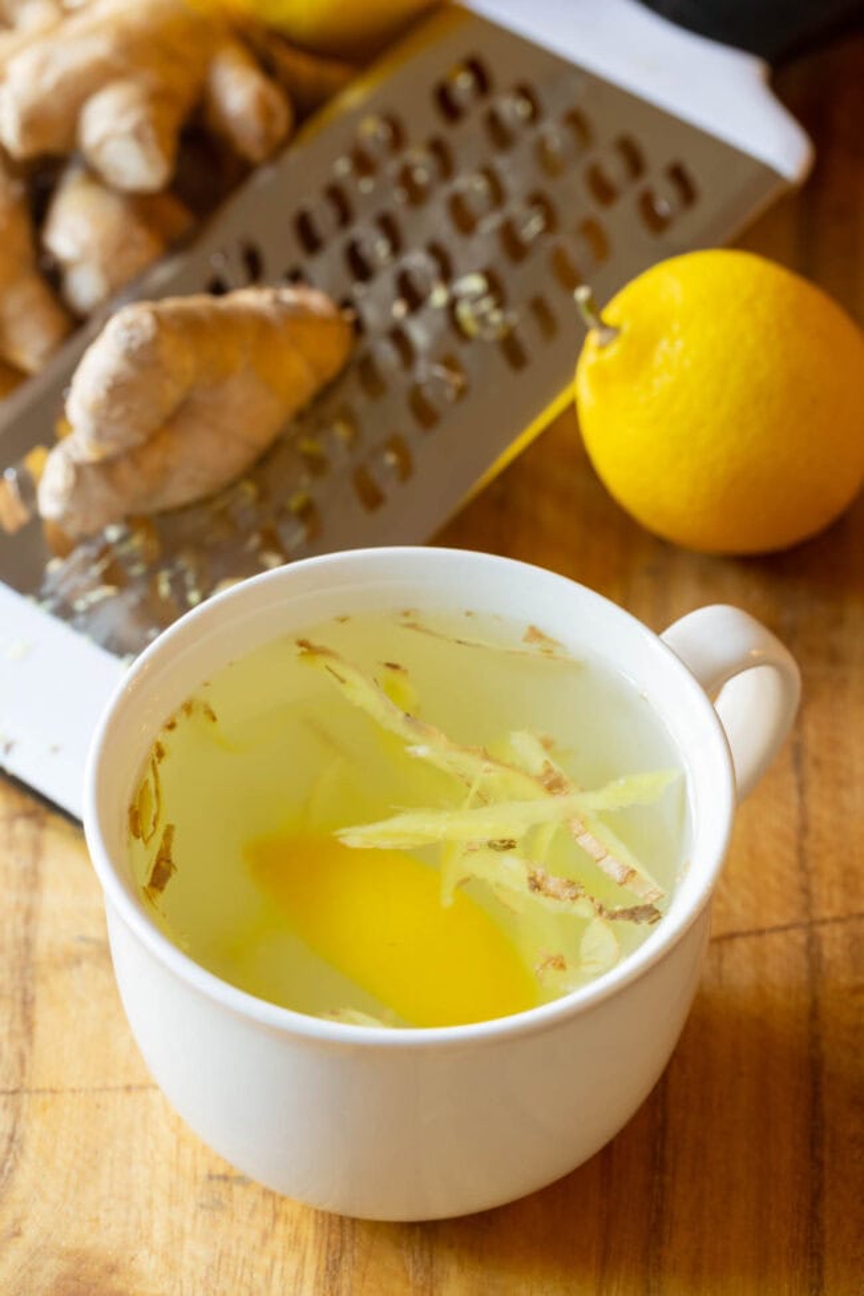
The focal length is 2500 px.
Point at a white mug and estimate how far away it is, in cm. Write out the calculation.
Location: (452, 1074)
Edges: (261, 1181), (628, 617)
Size in the image = √((628 - 261)² + (1181 - 617)²) = 673 px
True size ≈ 8.9 cm
Distance from the camera = focal length · true size / size in the image = 2500 · 8.9 / 673 = 33.1 cm
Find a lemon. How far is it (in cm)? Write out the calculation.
Location: (395, 931)
Edges: (251, 846), (528, 1008)
Size in the image = √((528 - 251)² + (1008 - 846)²) = 321 px
True size ≈ 4.4 cm
Distance from the camera = focal length · true size / size in the image = 2500 · 4.4 / 321 = 34.3 cm
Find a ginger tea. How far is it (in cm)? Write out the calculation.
Location: (408, 820)
Edges: (129, 828), (683, 808)
Size in the image = √((683 - 129)² + (828 - 808)²) = 554 px
True size ≈ 7.9 cm
Distance from the camera = focal length · true size / size in the image = 2500 · 7.9 / 554 = 35.6 cm
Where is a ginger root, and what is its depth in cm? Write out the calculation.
Location: (185, 399)
Edges: (39, 503), (328, 301)
Size in the image = √((328 - 39)² + (503 - 301)²) = 353 px
True size ≈ 6.4 cm
Distance from the camera = focal length · true size / size in the image = 2500 · 6.4 / 353 = 45.3 cm
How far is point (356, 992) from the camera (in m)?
0.337
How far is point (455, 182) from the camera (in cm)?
50.6
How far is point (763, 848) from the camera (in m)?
0.410
